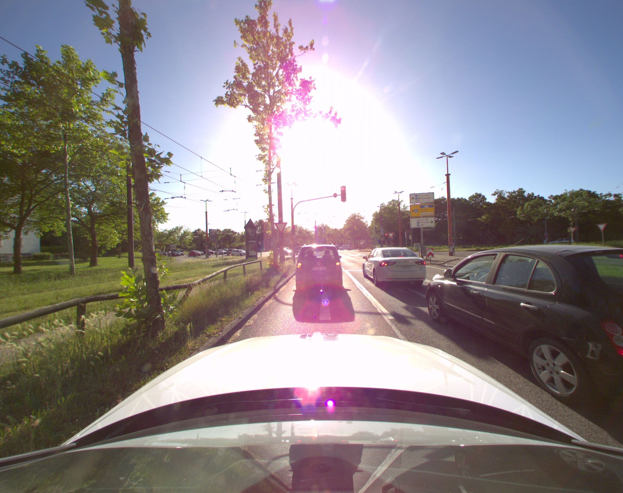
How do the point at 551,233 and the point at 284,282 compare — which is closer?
the point at 284,282

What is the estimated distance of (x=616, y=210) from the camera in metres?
50.4

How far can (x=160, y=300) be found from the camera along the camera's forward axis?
12.4ft

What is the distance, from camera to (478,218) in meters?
67.5

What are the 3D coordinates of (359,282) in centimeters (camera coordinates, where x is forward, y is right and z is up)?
(958, 178, -153)

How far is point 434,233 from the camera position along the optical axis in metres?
65.4

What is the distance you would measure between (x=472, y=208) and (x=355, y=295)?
65.7 metres

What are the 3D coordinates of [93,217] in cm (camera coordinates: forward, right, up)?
(2678, -2550, 312)

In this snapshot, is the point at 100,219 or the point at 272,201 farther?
the point at 100,219

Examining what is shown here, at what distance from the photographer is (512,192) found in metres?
62.7

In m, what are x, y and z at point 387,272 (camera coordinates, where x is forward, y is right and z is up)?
(8.19, 2.50, -0.96)

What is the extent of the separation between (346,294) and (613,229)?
3043 inches

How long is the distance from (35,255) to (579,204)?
7716cm

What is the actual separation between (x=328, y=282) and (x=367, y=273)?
3.06 m

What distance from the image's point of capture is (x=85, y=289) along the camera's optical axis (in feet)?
26.4

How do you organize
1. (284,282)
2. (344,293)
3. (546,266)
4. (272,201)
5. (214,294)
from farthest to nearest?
(272,201)
(284,282)
(344,293)
(214,294)
(546,266)

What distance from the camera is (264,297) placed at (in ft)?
21.4

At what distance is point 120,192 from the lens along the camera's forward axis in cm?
2348

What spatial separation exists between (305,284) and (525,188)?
77.4 m

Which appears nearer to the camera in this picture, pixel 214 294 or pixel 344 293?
pixel 214 294

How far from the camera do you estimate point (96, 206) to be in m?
24.7

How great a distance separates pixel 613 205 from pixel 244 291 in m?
76.8

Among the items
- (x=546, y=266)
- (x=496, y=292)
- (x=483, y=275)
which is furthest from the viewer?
(x=483, y=275)
